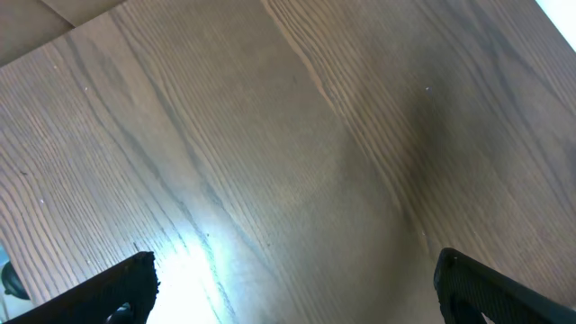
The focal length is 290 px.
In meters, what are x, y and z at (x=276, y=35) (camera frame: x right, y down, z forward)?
(-0.018, -0.179, 0.409)

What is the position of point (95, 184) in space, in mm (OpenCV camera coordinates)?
(-248, 27, 371)

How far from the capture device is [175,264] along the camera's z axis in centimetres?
36.3

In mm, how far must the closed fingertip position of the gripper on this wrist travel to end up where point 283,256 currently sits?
289

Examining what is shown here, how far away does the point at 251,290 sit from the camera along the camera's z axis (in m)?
0.364

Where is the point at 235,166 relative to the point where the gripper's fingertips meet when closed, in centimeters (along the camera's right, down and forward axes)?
(-7.0, -3.0, 28.7)

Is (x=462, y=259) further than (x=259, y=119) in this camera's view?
No

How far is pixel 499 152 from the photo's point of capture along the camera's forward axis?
0.406m

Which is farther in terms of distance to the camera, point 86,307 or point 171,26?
point 171,26

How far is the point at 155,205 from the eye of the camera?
1.216ft

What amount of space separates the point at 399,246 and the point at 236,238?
0.212 m

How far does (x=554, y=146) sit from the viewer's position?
0.412 m

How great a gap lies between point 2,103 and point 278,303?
44.1cm

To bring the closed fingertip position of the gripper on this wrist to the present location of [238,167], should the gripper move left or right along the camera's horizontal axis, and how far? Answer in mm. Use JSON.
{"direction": "left", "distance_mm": 67}

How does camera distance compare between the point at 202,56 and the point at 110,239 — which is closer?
the point at 110,239

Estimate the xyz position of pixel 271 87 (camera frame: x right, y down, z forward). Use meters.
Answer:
(-0.025, -0.102, 0.399)

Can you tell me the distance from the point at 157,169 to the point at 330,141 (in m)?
0.230

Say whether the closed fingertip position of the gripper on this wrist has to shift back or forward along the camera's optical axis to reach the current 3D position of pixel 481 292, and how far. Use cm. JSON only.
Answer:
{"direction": "back", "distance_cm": 2.1}

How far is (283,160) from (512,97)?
34.4cm

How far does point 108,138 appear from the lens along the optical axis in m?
0.378

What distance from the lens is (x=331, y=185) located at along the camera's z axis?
387 millimetres

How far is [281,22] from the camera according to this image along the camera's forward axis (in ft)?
1.352

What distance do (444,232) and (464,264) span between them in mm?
350

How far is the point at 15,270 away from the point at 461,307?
1.566ft

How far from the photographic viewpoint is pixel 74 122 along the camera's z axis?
1.243 feet
